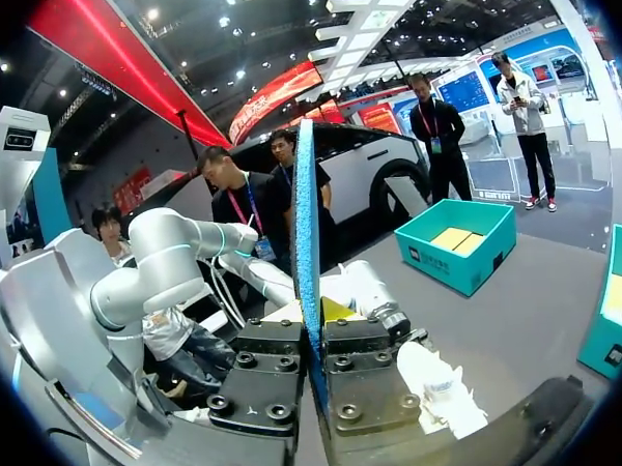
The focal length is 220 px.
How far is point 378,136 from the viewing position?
105.90 inches

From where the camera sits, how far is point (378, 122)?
5.767 meters

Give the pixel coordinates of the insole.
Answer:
(307, 230)

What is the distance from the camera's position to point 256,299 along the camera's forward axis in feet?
8.836

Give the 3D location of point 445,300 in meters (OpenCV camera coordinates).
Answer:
(0.388, 0.204, 0.532)

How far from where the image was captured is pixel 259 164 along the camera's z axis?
2.594 m

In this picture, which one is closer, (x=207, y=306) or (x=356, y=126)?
(x=207, y=306)

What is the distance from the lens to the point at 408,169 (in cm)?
281.8

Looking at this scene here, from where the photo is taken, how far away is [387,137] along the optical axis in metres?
2.694

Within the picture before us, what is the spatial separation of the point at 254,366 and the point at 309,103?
681.3cm

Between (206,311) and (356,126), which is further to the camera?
(356,126)

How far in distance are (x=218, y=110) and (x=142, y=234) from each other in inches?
256.20

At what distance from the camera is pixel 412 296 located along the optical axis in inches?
24.77

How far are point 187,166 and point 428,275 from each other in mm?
6062

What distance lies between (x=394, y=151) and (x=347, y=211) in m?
1.091

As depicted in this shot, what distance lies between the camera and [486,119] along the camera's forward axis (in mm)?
4066

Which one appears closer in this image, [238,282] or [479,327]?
[479,327]

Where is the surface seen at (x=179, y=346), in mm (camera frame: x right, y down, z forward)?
(-776, 689, 1012)
